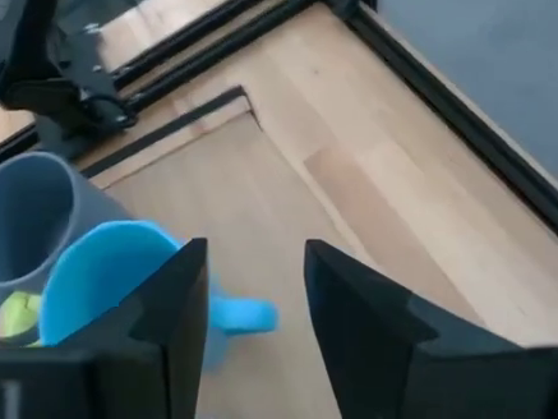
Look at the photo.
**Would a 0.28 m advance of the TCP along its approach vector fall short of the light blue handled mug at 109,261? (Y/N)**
N

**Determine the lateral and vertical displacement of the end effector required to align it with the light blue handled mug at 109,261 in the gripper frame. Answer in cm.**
It's 7 cm to the left and 7 cm down in the gripper's frame.

